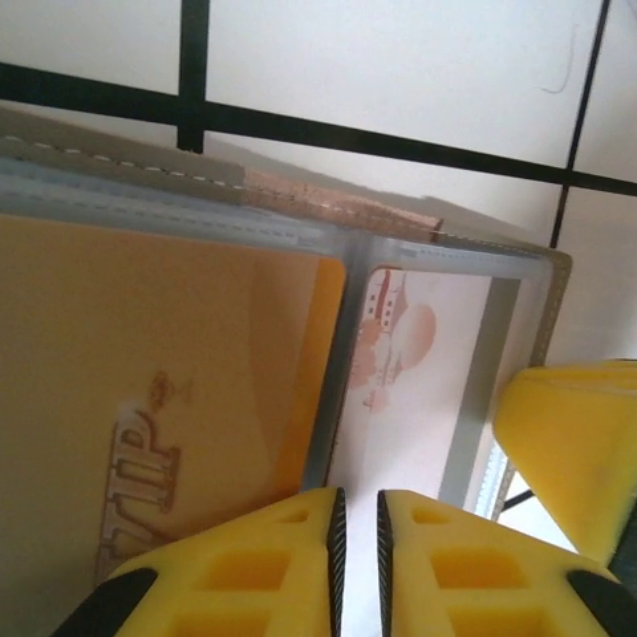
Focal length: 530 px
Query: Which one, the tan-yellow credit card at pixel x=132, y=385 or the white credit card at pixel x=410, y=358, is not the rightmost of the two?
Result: the tan-yellow credit card
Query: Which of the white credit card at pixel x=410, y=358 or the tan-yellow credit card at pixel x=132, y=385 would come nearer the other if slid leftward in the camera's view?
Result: the white credit card
